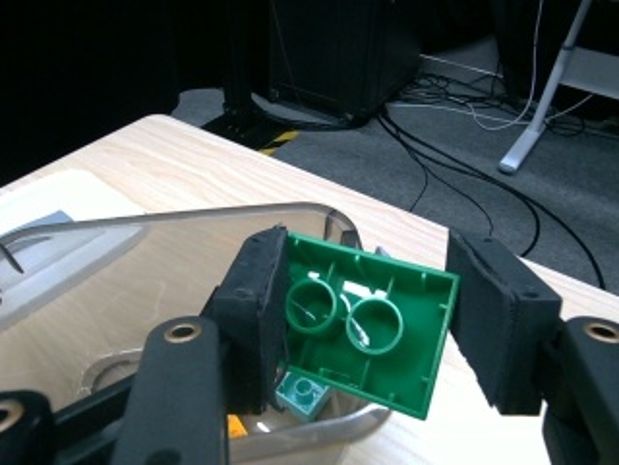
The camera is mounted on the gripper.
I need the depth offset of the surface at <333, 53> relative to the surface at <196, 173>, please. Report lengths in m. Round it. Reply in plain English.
The surface at <333, 53> is farther by 1.2 meters.
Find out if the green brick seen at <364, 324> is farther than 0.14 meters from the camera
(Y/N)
N
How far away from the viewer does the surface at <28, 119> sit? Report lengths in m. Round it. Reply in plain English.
Depth: 1.1 meters.
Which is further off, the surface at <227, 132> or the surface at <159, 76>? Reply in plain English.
That's the surface at <227, 132>.
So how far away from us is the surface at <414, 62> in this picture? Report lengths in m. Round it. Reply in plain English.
Somewhere near 2.1 meters.
